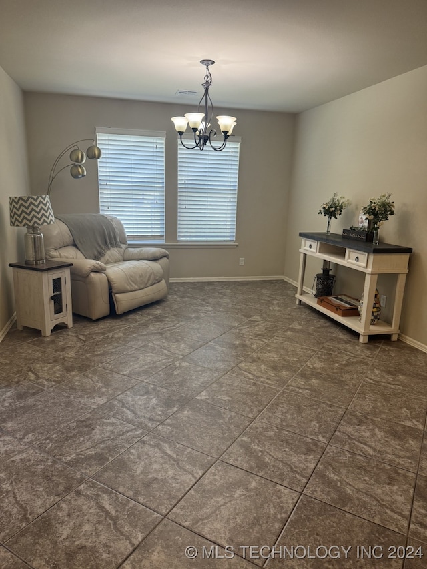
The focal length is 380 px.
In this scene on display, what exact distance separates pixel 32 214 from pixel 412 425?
11.1ft

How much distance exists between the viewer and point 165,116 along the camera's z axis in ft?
17.2

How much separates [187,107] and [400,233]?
3353 millimetres

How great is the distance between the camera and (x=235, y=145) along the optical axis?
5590 mm

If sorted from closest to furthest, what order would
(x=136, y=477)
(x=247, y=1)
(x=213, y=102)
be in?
(x=136, y=477) → (x=247, y=1) → (x=213, y=102)

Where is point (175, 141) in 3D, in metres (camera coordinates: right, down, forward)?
(-0.53, -2.03, 5.37)

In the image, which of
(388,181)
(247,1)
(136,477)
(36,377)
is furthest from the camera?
(388,181)

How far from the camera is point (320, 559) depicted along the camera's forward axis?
142cm

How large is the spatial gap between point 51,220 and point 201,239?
8.47 feet

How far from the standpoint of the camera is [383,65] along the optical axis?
3.32 m

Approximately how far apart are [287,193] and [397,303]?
9.60ft

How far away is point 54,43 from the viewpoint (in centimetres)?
305

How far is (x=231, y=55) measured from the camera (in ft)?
10.5

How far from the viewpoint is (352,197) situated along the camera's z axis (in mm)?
4387

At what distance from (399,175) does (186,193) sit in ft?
9.62

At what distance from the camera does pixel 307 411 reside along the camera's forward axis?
95.0 inches

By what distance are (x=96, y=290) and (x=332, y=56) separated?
9.88ft

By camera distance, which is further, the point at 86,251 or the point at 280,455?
the point at 86,251

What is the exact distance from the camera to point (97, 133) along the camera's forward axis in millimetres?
5078

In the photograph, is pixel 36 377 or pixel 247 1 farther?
pixel 36 377

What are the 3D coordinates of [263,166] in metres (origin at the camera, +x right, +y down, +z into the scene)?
(0.76, -1.78, 5.75)

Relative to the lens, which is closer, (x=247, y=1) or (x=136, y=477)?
(x=136, y=477)

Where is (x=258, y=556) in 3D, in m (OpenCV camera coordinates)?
(0.17, 1.02, 1.42)
